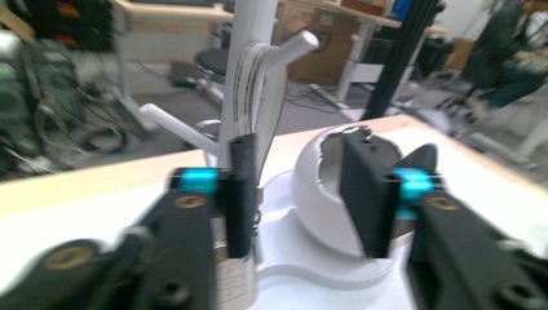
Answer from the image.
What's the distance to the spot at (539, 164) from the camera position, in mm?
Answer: 2274
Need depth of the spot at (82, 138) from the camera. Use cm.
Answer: 131.8
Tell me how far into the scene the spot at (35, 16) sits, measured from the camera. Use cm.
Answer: 189.9
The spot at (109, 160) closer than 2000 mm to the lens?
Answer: Yep
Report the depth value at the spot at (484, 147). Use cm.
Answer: 230.5
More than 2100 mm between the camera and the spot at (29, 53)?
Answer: Nope
